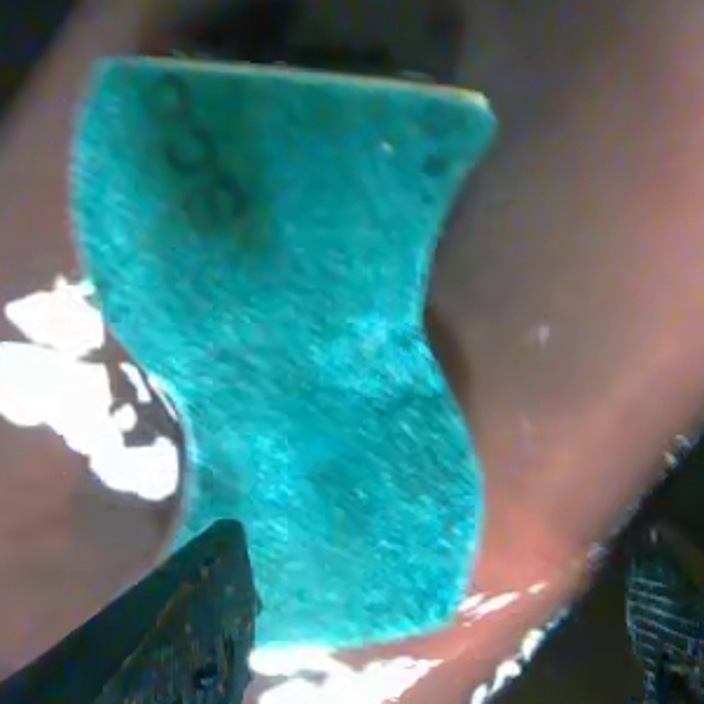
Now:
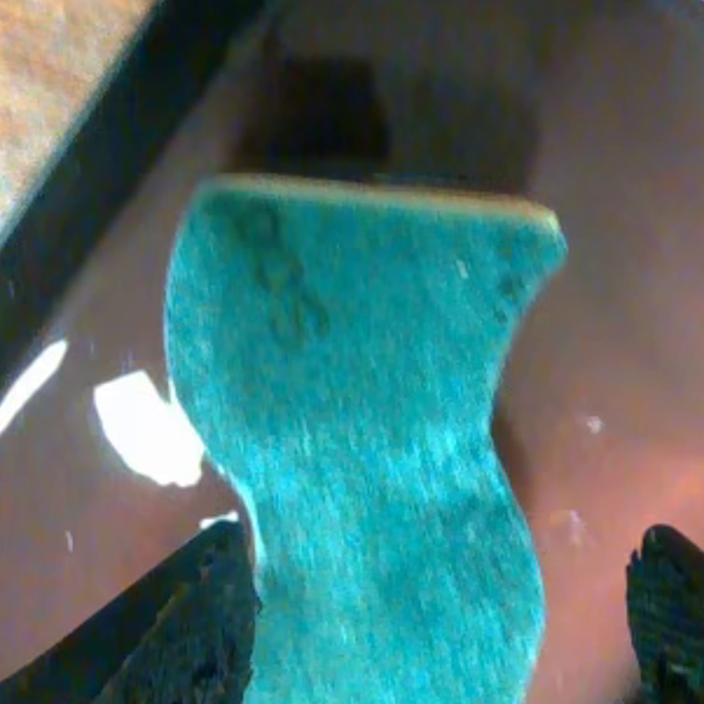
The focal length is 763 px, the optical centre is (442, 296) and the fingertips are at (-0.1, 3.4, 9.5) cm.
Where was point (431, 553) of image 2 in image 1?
[365, 445]
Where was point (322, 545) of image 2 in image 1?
[253, 438]
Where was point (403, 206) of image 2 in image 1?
[323, 83]
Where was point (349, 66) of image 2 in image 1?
out of view
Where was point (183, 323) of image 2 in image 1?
[92, 209]
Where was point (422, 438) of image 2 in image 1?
[350, 326]
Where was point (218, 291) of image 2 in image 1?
[127, 171]
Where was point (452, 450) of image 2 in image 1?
[383, 339]
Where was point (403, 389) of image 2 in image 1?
[329, 275]
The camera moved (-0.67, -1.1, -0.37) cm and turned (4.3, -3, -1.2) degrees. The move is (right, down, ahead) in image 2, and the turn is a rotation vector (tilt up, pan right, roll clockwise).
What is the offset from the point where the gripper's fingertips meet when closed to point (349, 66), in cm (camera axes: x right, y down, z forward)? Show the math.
In image 1: out of view, so can't triangulate
Estimated depth ≈ 15.6 cm
Right of the camera = (x - centre x) × depth / focal length = (349 - 442) × 15.6 / 763 = -1.9 cm
Down from the camera = (y - centre y) × depth / focal length = (66 - 296) × 15.6 / 763 = -4.7 cm
From the fingertips = (right, down, depth) - fingertips = (-1.9, -4.7, 15.6) - (-0.1, 3.4, 9.5) = (-1.8, -8.1, 6.1) cm
Between the fingers? no
